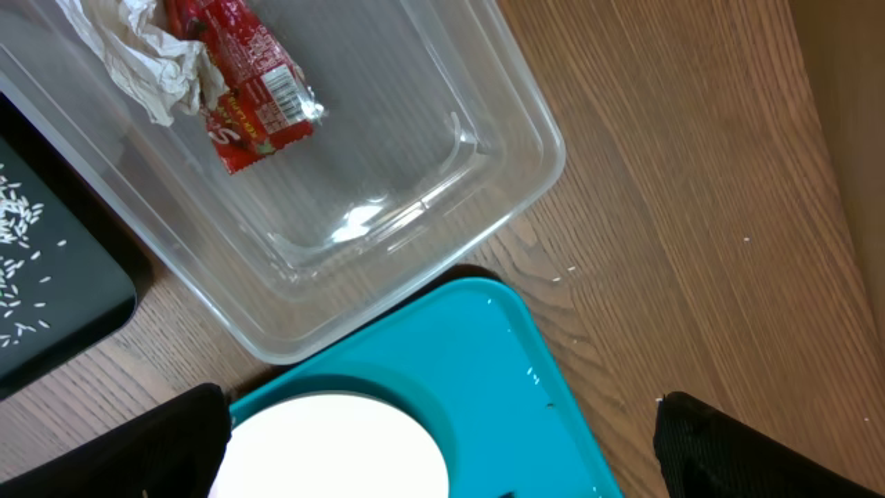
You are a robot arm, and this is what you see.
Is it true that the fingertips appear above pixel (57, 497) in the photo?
yes

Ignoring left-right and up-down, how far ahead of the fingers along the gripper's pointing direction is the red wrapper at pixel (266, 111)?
20.4 centimeters

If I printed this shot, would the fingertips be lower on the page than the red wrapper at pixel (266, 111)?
yes

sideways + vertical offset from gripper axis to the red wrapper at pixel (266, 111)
left 10.6 centimeters and up 3.0 centimeters

